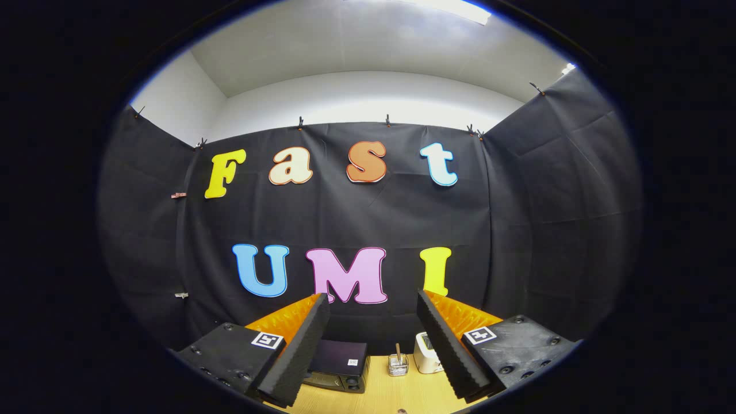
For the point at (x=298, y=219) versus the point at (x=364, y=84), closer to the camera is the point at (x=298, y=219).
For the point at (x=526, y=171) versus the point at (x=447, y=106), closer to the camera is the point at (x=526, y=171).
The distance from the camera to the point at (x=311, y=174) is 0.821 metres.
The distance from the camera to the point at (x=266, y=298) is 0.710 metres.
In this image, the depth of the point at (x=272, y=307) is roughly 0.703 metres.
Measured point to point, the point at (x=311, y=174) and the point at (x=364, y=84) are 0.914 metres apart.
